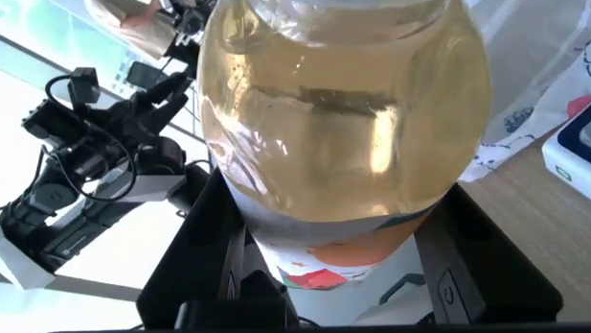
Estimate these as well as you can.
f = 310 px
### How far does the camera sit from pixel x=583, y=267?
30.1 cm

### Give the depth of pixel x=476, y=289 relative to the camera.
6.9 cm

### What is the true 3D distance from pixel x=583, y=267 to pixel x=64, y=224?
66.9 cm

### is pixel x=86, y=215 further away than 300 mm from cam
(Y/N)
Y

